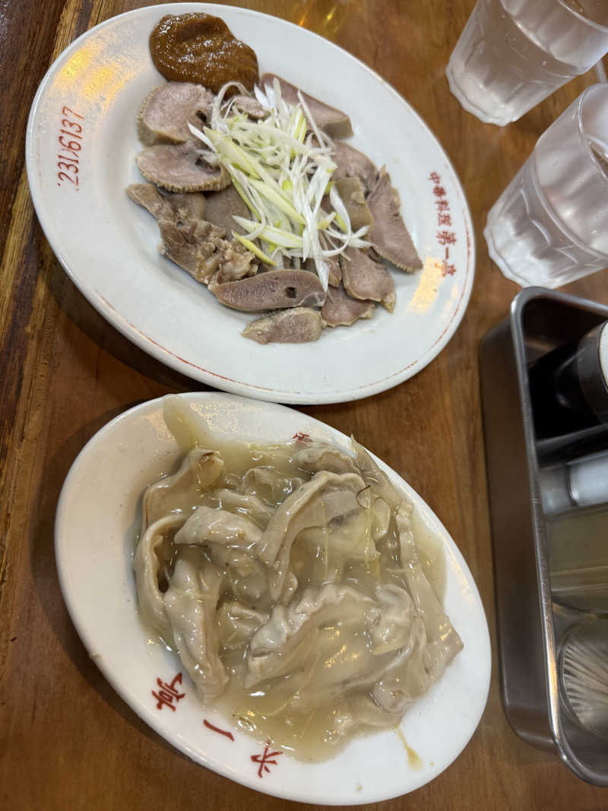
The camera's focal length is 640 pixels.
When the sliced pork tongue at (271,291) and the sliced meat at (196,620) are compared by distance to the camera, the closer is the sliced meat.
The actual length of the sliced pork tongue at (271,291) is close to 66 millimeters.
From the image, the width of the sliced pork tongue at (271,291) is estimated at 23 millimeters.
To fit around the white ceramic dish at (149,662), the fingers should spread 150 millimeters.
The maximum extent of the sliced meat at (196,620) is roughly 65 millimeters.
